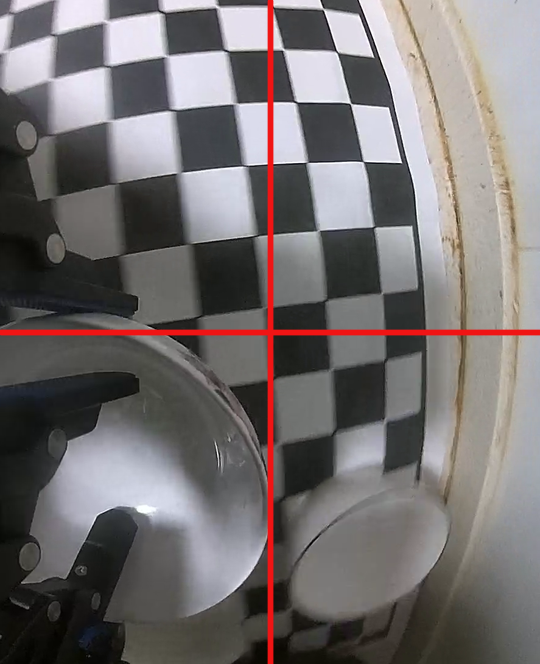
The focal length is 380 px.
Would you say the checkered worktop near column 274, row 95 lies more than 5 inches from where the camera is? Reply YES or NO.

YES.

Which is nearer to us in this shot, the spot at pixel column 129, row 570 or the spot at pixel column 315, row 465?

spot at pixel column 129, row 570

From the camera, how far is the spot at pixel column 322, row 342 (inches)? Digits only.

8.8

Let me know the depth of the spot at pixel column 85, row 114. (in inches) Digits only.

6.8

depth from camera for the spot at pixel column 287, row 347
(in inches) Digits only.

8.6

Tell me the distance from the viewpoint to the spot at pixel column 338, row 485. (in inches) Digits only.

9.4

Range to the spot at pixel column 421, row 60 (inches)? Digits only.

8.0

